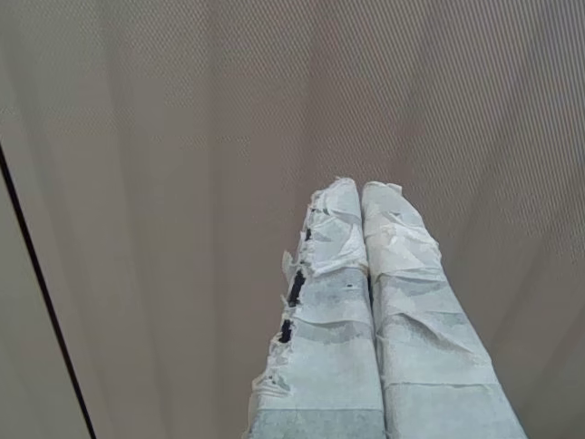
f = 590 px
Operator: Can you tell how far point column 249, row 23 is from the camera? Use a full sentence.
Robot: In camera coordinates, point column 249, row 23 has a depth of 250 mm.
Operator: the ribbed cabinet door seen at column 182, row 131 further than 200 mm from cam
(yes/no)
Robot: Yes.
Operator: Find the distance between point column 441, row 188 and the camera. Use a full sentence.
Robot: The estimated depth of point column 441, row 188 from the camera is 299 mm.
Operator: Tell me how far it is between the ribbed cabinet door seen at column 182, row 131 and point column 180, row 181. Use a full sentence.
Robot: A straight line from the ribbed cabinet door seen at column 182, row 131 to point column 180, row 181 would be 30 mm long.
Operator: Which object lies further away from the lens, point column 104, row 431 or point column 180, row 181? Use a full sentence.
Robot: Measured from the camera, the farther of point column 104, row 431 and point column 180, row 181 is point column 104, row 431.
Operator: Compute the depth of point column 26, row 105 in camera coordinates. Use a full sentence.
Robot: The range from the camera to point column 26, row 105 is 283 mm.
Operator: What is the distance between the camera and point column 14, row 261? Use a full sentence.
Robot: Point column 14, row 261 has a depth from the camera of 354 mm.
